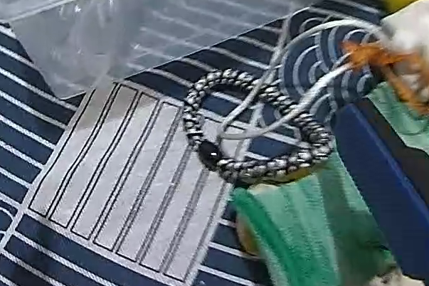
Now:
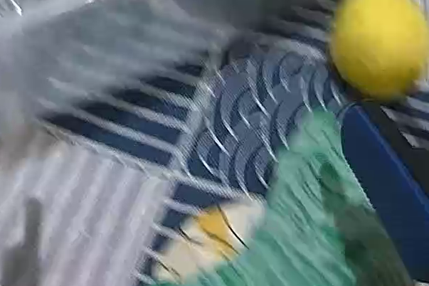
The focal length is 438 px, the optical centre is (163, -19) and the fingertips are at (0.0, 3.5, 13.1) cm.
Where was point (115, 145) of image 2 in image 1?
[198, 103]
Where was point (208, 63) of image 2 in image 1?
[282, 33]
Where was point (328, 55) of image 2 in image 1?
[382, 24]
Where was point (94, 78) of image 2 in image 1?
[176, 44]
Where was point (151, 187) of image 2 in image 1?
[234, 141]
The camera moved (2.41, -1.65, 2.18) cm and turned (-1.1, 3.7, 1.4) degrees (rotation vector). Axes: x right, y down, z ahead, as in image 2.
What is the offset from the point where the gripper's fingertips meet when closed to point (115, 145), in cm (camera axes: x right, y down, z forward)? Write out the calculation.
In image 1: (198, 103)
Lens distortion: too large to triangulate
Estimated depth ~ 16.8 cm
Right of the camera ~ -1.9 cm
Down from the camera ~ 6.7 cm
Offset = (right, down, depth) - fingertips = (-1.9, 6.7, 16.8) - (0.0, 3.5, 13.1) = (-1.9, 3.2, 3.7) cm
Between the fingers? no
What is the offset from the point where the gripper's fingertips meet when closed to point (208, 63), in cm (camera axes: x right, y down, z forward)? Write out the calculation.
In image 1: (282, 33)
Lens distortion: small
With the camera's turn undone = (282, 33) rotated by (1.1, -3.7, -1.4) degrees = (253, 21)
Parallax in x = 253 - 208 = 45 px
Pixels from centre = 253 - 163 = 90 px
Depth = (focal length * move right - pixels from centre * move ahead) / parallax = (438 * 2.41 - 90 * 2.18) / 45 = (1055.58 - 196.2) / 45 = 859.38 / 45 = 19.1 cm
Right of the camera = (x - centre x) * depth / focal length = (208 - 163) * 19.1 / 438 = 2.0 cm
Down from the camera = (y - centre y) * depth / focal length = (63 - (-19)) * 19.1 / 438 = 3.6 cm
Offset = (right, down, depth) - fingertips = (2.0, 3.6, 19.1) - (0.0, 3.5, 13.1) = (2.0, 0.1, 6.0) cm
Between the fingers? no
